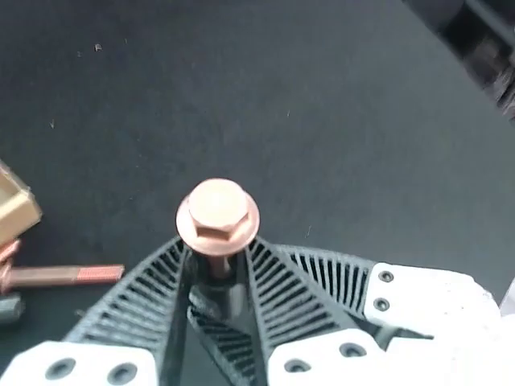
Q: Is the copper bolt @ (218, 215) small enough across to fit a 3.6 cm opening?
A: Yes.
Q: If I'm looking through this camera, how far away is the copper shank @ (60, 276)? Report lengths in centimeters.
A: Maybe 25.5 cm.
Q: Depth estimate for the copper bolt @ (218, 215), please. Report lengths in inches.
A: Depth: 4.1 in.
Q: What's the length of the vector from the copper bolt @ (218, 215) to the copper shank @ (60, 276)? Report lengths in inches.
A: My estimate is 8.0 in.
